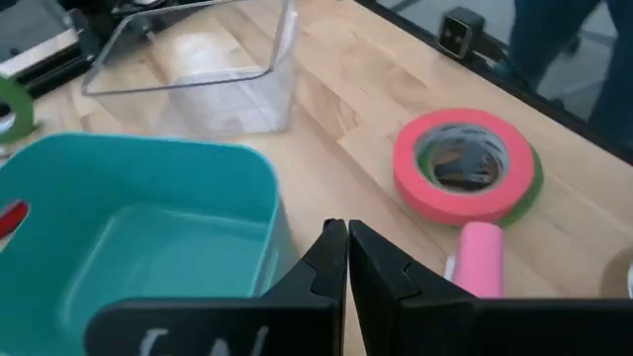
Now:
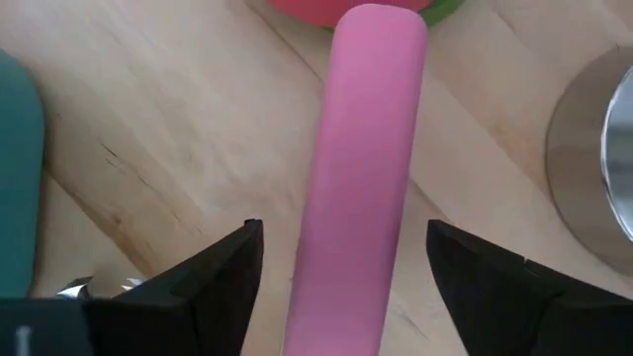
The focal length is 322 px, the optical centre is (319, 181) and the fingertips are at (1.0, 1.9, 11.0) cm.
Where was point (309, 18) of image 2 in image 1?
[441, 220]
